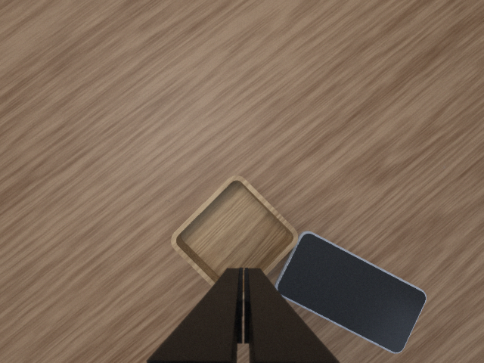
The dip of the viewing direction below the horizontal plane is 86°.
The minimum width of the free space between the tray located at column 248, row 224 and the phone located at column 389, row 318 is 0.8 centimeters.
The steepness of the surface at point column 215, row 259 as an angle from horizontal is 0°.
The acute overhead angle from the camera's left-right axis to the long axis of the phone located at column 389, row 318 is 28°.
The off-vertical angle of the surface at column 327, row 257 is 90°.
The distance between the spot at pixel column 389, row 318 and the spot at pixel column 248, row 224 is 17.4 centimeters.
